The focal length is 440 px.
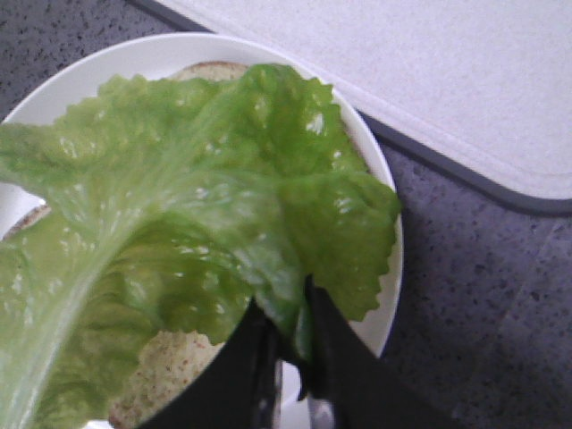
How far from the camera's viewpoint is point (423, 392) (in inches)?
6.56

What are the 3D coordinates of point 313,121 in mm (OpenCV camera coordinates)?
(10, -27, 144)

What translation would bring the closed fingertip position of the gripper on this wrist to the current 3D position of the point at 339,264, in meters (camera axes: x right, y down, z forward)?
(0.013, -0.015, 0.009)

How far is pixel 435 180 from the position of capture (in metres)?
0.188

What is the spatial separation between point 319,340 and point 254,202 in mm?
39

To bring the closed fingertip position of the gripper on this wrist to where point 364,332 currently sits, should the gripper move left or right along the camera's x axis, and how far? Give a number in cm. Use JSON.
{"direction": "right", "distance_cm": 2.5}

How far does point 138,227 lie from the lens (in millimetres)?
117

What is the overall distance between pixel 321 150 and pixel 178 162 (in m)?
0.046

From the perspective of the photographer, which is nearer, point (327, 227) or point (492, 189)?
point (327, 227)

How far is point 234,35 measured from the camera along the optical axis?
8.31 inches

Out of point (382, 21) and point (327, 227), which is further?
point (382, 21)

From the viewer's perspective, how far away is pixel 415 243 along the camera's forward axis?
0.181 m

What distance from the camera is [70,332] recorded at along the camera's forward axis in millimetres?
113

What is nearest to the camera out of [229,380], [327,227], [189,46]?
[229,380]

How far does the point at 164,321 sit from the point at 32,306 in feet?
0.114

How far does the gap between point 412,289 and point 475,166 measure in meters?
0.056

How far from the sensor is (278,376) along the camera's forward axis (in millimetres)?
75

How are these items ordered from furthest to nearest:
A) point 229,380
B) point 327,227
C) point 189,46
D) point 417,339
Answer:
point 189,46 → point 417,339 → point 327,227 → point 229,380

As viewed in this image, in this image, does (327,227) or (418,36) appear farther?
(418,36)

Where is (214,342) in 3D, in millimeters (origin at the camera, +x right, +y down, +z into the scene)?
(-19, 39, 125)

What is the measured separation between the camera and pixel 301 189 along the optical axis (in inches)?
4.81

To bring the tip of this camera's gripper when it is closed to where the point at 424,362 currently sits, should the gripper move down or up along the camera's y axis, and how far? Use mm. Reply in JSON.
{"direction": "down", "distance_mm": 29}

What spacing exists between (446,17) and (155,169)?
0.505 feet

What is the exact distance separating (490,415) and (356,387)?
0.400ft

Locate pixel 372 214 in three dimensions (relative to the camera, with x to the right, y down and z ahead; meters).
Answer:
(0.026, 0.003, 0.128)

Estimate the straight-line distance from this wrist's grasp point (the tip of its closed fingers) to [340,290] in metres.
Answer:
0.017

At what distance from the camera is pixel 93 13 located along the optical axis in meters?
0.231
